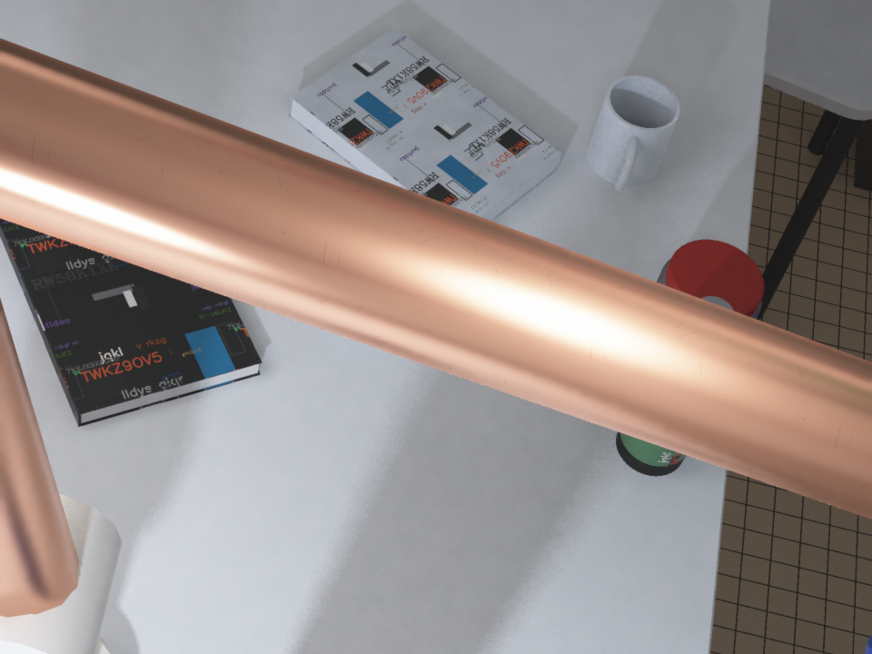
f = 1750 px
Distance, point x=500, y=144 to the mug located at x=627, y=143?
11 centimetres
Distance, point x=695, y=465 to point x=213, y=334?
41 centimetres
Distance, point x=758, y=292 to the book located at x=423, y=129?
35 centimetres
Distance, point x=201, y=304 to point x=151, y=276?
5 centimetres
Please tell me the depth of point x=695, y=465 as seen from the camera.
143 centimetres
